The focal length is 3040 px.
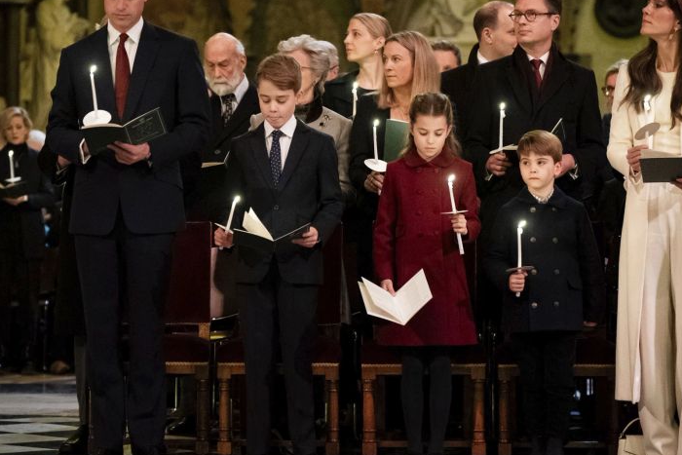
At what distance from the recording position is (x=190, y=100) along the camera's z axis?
11848 mm

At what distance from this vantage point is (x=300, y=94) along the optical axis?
13.9 meters

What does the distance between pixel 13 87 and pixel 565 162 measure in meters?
19.8

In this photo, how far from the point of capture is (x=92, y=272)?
37.9ft

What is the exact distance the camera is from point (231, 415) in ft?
41.5

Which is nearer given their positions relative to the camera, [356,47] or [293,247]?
[293,247]

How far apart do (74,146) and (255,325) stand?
3.61ft

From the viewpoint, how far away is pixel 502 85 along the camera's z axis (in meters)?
13.1

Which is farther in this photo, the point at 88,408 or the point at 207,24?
the point at 207,24

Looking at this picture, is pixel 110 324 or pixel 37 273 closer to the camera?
pixel 110 324

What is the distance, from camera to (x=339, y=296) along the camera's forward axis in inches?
505

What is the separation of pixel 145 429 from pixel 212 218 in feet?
9.25

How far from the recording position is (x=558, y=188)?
12.5 meters

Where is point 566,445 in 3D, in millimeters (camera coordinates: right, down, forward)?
(975, 943, 13121)

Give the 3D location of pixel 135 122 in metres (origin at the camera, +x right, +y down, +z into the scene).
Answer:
(-0.74, -0.38, 11.01)

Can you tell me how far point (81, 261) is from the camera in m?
11.6

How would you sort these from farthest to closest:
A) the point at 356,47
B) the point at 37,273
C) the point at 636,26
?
the point at 636,26, the point at 37,273, the point at 356,47

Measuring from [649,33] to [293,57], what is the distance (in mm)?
1535

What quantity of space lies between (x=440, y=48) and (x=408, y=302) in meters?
4.88

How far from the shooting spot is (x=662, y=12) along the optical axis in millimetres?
12107

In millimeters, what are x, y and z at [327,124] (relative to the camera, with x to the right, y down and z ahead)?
(-60, -473, 13913)

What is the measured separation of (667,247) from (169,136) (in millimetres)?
2046

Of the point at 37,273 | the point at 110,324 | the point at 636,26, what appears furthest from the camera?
the point at 636,26
